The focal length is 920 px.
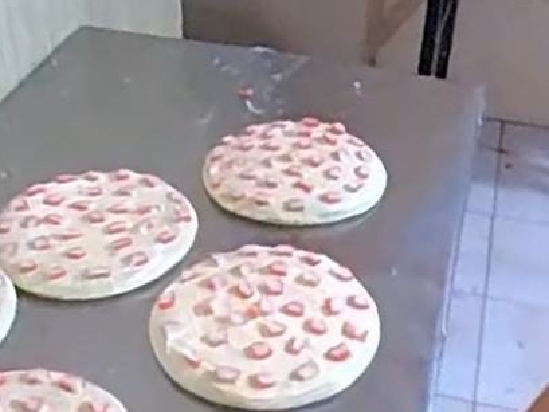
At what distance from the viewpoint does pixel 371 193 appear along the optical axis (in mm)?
1025

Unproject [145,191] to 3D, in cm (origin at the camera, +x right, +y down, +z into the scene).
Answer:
(-14.0, -1.6, 101.0)

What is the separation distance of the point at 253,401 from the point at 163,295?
0.149m

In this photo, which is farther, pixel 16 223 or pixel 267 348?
pixel 16 223

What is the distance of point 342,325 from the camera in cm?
83.7

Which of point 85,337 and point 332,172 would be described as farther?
point 332,172

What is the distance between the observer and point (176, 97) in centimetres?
120.0

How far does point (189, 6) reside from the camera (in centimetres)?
238.3

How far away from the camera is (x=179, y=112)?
3.843ft

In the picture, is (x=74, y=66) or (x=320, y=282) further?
(x=74, y=66)

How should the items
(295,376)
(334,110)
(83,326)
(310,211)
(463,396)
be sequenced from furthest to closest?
(463,396), (334,110), (310,211), (83,326), (295,376)

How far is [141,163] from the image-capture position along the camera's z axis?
113.3 cm

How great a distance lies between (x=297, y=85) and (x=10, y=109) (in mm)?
376

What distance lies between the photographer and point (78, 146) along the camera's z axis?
1.106 m

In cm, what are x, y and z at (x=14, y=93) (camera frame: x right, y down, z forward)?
(-32.7, -14.2, 116.3)

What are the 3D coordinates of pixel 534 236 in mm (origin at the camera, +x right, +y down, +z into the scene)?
(612, 72, 2160)

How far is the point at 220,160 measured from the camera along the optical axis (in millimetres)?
1067

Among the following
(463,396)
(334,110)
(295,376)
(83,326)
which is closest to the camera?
(295,376)

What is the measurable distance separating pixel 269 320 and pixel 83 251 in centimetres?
21.1

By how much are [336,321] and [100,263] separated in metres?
0.241

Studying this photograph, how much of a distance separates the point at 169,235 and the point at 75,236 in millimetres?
95

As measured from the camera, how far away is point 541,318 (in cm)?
195.0

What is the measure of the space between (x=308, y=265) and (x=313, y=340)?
107 mm
